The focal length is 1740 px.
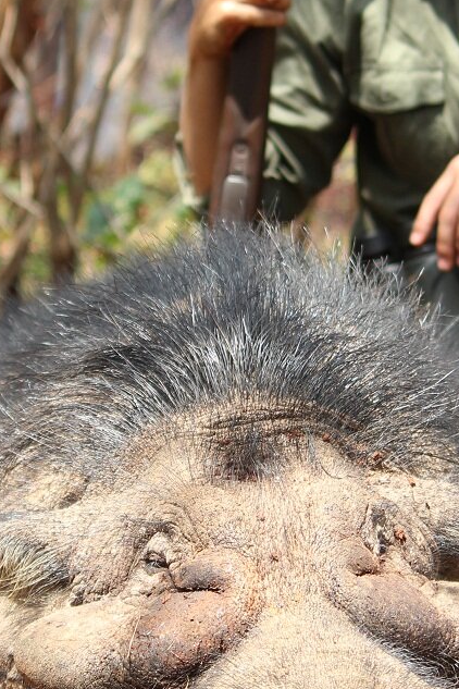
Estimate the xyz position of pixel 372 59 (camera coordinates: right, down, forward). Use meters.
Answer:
(0.38, -0.75, 4.54)

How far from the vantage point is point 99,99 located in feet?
18.3

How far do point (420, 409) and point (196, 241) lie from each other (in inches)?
27.2

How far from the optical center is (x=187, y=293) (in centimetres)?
328

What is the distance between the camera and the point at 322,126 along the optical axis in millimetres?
4573

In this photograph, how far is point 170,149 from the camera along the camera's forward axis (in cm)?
907

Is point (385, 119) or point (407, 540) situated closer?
point (407, 540)

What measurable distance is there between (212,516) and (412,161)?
2011mm

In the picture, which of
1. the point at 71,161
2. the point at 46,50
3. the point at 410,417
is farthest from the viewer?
the point at 46,50

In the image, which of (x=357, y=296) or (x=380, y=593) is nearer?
(x=380, y=593)

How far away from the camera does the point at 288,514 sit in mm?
2699

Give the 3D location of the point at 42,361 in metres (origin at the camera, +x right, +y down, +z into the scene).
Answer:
(-0.36, 0.03, 3.39)

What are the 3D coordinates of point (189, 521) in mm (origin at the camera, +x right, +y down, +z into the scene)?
(-62, 277, 2724)

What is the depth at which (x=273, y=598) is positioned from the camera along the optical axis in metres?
2.54

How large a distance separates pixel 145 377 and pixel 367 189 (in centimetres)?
176

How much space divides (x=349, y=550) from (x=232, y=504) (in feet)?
0.68

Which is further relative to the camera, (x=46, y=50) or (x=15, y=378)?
(x=46, y=50)

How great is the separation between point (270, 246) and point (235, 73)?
0.86 metres

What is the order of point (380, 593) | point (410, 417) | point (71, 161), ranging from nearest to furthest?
point (380, 593) < point (410, 417) < point (71, 161)

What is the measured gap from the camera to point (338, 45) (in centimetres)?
460

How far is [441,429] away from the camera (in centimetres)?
318

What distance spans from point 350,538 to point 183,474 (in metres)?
0.33

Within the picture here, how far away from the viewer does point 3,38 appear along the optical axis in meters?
6.05
